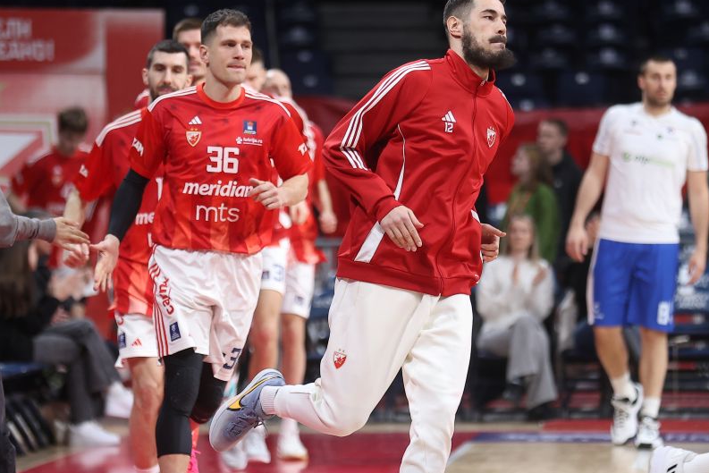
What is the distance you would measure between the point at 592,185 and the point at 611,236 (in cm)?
40

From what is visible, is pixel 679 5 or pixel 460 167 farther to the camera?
pixel 679 5

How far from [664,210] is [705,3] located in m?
14.4

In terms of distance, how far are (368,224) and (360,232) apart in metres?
0.05

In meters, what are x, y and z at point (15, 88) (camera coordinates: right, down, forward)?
(-2.74, -1.20, 24.32)

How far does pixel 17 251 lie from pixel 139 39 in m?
5.83

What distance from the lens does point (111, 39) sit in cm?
2421

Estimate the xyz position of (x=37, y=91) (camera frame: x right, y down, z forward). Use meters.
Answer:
(-2.56, -1.17, 24.30)

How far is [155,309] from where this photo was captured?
11.8 m

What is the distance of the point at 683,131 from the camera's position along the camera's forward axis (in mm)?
17891

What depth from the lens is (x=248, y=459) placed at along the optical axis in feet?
56.8

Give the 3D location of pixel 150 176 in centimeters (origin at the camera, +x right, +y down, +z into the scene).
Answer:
(-82, -24, 1208)

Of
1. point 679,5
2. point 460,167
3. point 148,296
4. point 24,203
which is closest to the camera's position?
point 460,167

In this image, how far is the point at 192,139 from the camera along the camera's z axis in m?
11.8

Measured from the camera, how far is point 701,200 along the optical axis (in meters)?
18.0

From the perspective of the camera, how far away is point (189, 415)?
11855mm

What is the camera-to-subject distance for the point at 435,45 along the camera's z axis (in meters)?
32.8

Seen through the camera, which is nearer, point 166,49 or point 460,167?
point 460,167

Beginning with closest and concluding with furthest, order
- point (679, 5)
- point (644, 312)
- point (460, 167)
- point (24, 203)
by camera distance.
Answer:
point (460, 167) → point (644, 312) → point (24, 203) → point (679, 5)

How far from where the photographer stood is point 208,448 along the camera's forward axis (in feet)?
60.7

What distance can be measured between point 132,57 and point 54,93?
0.71 meters

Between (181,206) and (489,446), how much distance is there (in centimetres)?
678
